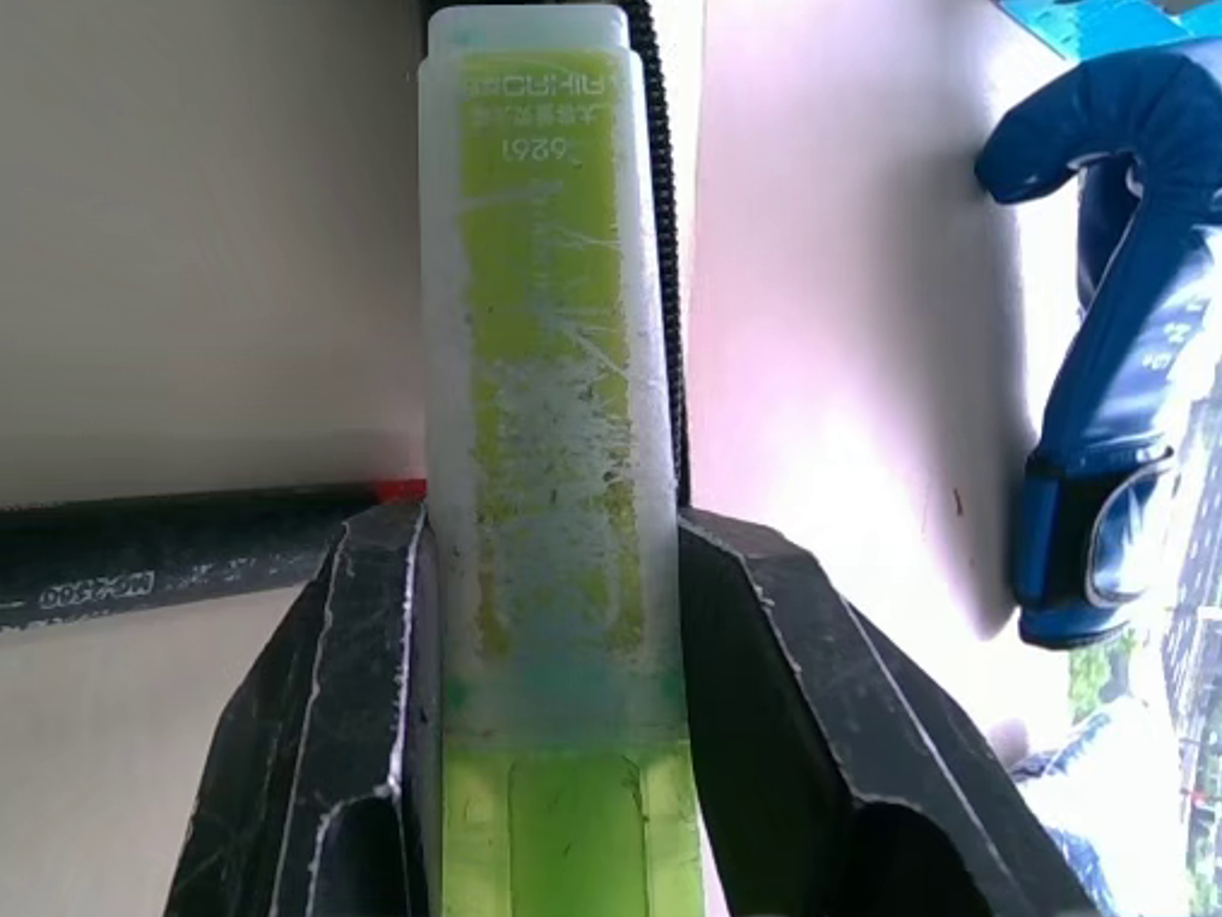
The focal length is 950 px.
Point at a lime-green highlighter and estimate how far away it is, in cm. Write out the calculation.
Location: (568, 778)
Opposite edges: (429, 510), (674, 501)
Size in the image = √((674 − 429)² + (510 − 501)²) = 245 px
Real size ≈ 2.3 cm
Depth = focal length × real size ÷ size in the image = 950 × 2.3 ÷ 245 = 8.9 cm
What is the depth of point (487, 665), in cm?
8.6
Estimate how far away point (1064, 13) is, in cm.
43.9
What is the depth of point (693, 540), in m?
0.086
